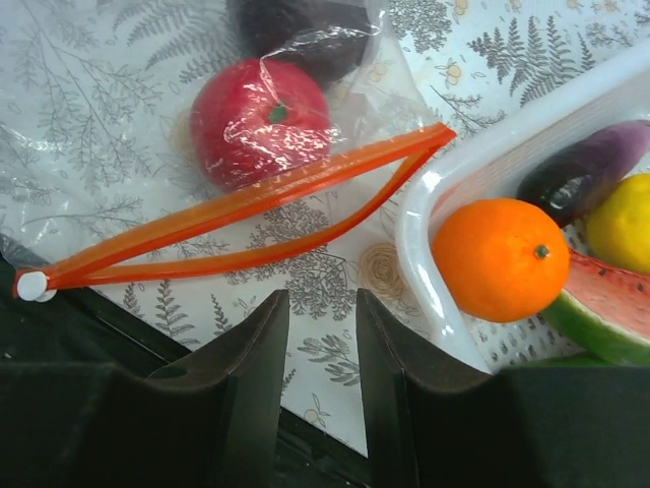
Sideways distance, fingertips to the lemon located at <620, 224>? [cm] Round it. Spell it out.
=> Right by twenty centimetres
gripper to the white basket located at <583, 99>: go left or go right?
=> Right
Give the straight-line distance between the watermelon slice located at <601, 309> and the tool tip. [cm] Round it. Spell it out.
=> Nineteen centimetres
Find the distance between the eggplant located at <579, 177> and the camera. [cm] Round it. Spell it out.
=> Twenty-six centimetres
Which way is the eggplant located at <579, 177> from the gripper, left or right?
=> Right
